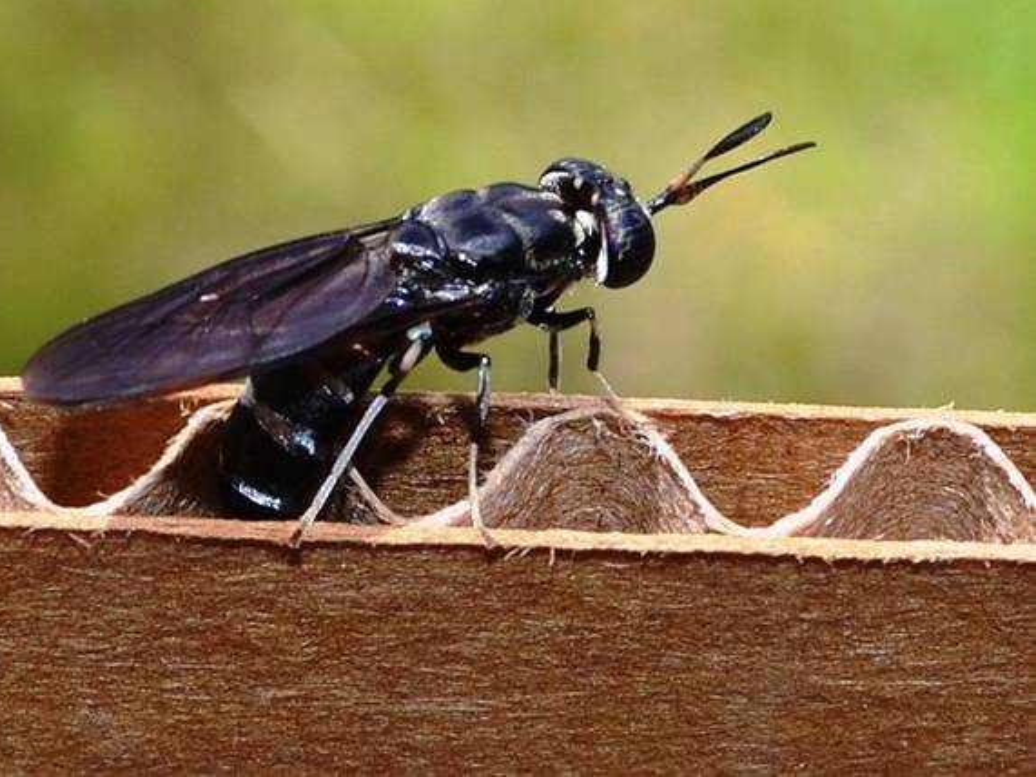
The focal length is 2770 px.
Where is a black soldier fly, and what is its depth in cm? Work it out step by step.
Position in the image: (371, 320)
Edge pixels: (33, 396), (811, 146)
Apparent size = sqrt((811 - 33)**2 + (396 - 146)**2) = 817 px
Actual size ~ 2.0 cm
Depth = focal length * actual size / apparent size = 2770 * 2.0 / 817 = 6.8 cm
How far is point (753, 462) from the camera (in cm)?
6.7
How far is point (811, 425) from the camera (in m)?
0.066
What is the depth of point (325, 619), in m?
0.060
